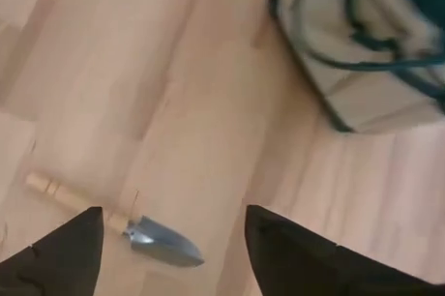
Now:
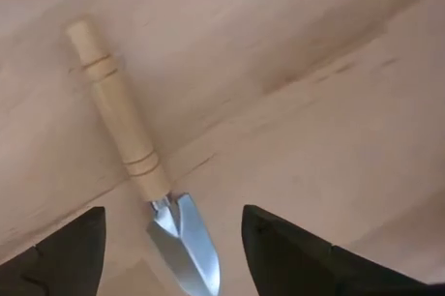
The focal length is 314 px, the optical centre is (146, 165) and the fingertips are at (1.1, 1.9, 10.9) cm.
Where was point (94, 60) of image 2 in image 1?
[47, 185]
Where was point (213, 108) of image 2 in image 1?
[120, 166]
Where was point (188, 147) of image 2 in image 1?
[122, 195]
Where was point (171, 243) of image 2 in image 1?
[153, 247]
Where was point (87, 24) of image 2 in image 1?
[34, 172]
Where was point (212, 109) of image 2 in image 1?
[120, 167]
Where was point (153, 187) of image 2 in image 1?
[118, 223]
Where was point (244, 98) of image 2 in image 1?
[131, 150]
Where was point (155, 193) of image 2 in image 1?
[122, 226]
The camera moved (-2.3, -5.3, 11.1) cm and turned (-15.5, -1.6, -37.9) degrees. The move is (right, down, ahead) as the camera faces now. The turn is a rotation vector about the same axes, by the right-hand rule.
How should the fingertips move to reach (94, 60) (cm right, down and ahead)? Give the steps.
Same point in image 1: (47, 185)
Lens distortion: small
With the camera's turn undone = (47, 185) rotated by (15.5, 1.6, 37.9) degrees = (89, 40)
Parallax in y = 40 − 60 = -20 px
Pixels from centre = 40 − 165 = -125 px
Depth = (focal length × move down − pixels from centre × move ahead) / parallax = (314 × (-5.3) − (-125) × 11.1) / (-20) = (-1664.2 − (-1387.5)) / (-20) = -276.7 / (-20) = 13.8 cm
Right of the camera = (x − centre x) × depth / focal length = (94 − 146) × 13.8 / 314 = -2.3 cm
Down from the camera = (y − centre y) × depth / focal length = (60 − 165) × 13.8 / 314 = -4.6 cm
From the fingertips = (right, down, depth) − fingertips = (-2.3, -4.6, 13.8) − (1.1, 1.9, 10.9) = (-3.4, -6.5, 2.9) cm
Between the fingers? no
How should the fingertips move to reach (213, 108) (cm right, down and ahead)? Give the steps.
Same point in image 1: (120, 166)
Lens distortion: small
With the camera's turn undone = (120, 166) rotated by (15.5, 1.6, 37.9) degrees = (160, 71)
Parallax in x = 160 − 213 = -53 px
Pixels from centre = 160 − 146 = 14 px
Depth = (focal length × move right − pixels from centre × move ahead) / parallax = (314 × (-2.3) − 14 × 11.1) / (-53) = (-722.2 − 155.4) / (-53) = -877.6 / (-53) = 16.6 cm
Right of the camera = (x − centre x) × depth / focal length = (213 − 146) × 16.6 / 314 = 3.5 cm
Down from the camera = (y − centre y) × depth / focal length = (108 − 165) × 16.6 / 314 = -3.0 cm
From the fingertips = (right, down, depth) − fingertips = (3.5, -3.0, 16.6) − (1.1, 1.9, 10.9) = (2.4, -4.9, 5.7) cm
Between the fingers? no
